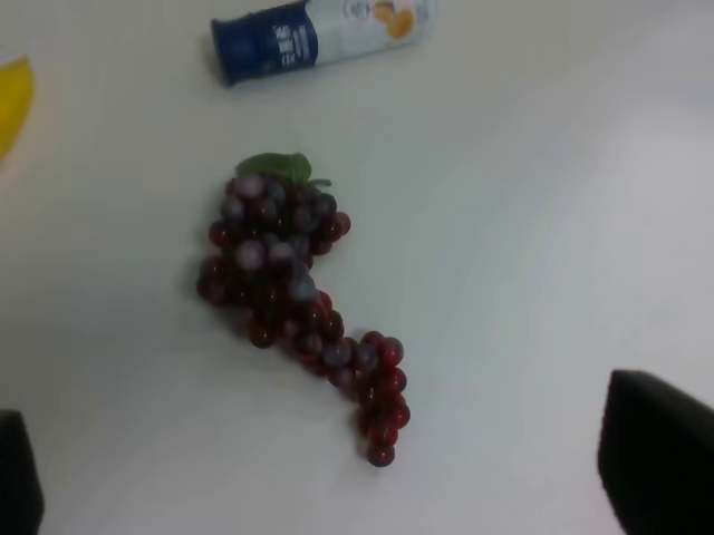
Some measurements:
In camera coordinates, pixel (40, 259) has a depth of 481 mm.
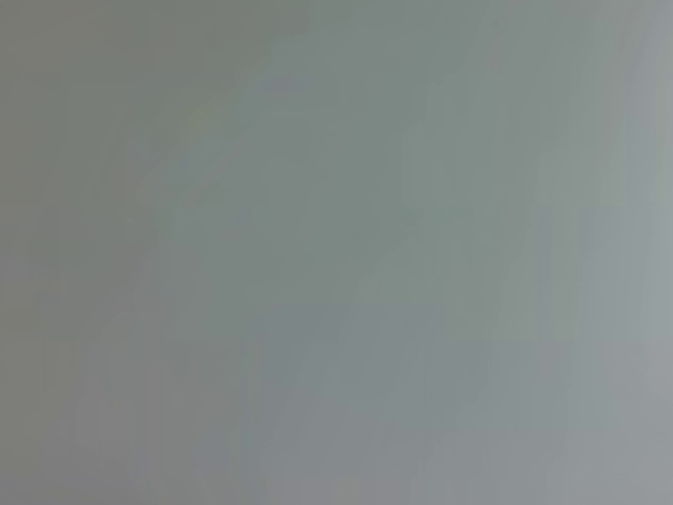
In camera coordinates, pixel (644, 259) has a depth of 427 mm.
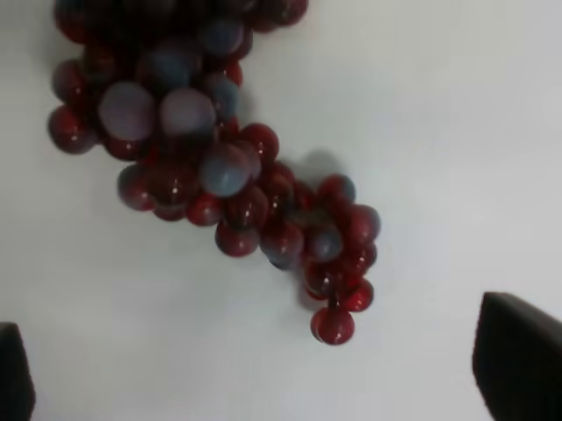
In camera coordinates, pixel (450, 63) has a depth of 249 mm.
